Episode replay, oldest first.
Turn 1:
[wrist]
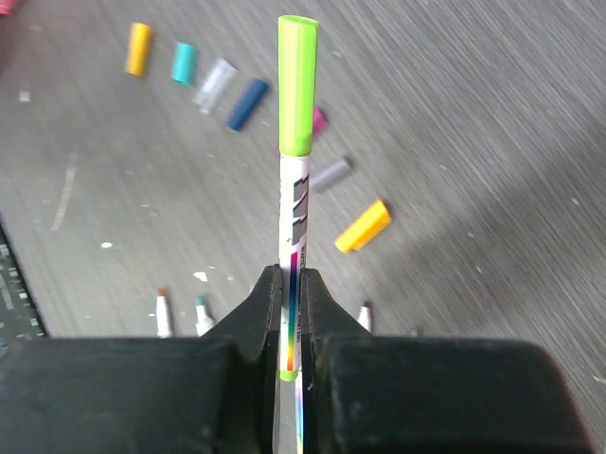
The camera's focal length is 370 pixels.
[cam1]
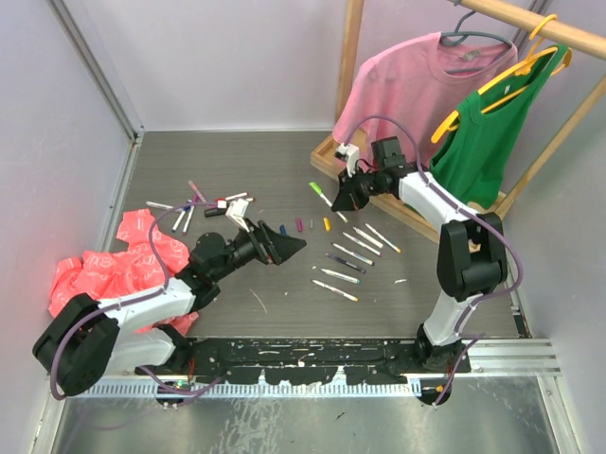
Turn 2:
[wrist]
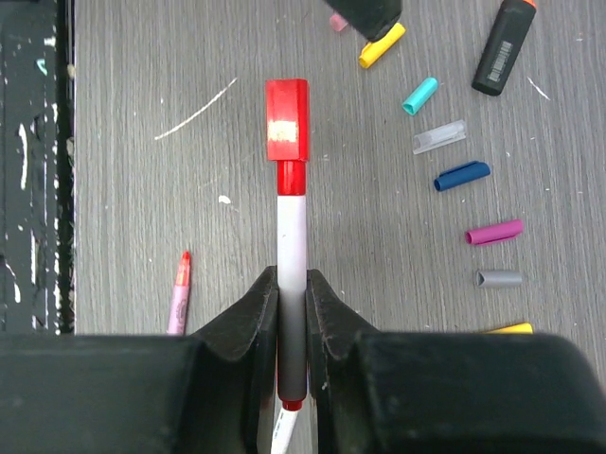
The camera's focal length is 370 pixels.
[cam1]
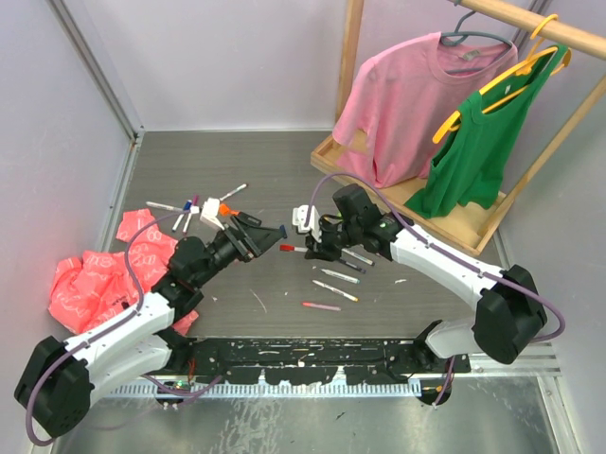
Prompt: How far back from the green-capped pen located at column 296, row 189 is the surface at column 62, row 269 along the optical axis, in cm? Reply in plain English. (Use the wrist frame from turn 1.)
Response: Depth difference is 23.3 cm.

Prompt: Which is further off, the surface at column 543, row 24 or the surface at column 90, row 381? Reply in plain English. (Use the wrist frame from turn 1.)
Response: I think the surface at column 543, row 24.

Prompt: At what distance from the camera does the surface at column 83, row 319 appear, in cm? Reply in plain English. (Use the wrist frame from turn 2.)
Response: The camera is 27.8 cm from the surface at column 83, row 319.

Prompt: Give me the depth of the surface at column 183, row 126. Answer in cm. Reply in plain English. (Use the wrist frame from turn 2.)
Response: Close to 29.0 cm.

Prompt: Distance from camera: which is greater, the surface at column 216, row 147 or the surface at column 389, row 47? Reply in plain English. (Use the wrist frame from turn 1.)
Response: The surface at column 216, row 147, I'd say.

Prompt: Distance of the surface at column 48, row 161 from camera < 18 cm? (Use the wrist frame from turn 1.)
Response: No.

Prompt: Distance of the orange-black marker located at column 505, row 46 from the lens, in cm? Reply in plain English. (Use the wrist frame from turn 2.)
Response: Looks like 28.8 cm.

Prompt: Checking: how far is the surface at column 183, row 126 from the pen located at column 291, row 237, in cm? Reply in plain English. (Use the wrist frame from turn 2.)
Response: Approximately 21.4 cm.

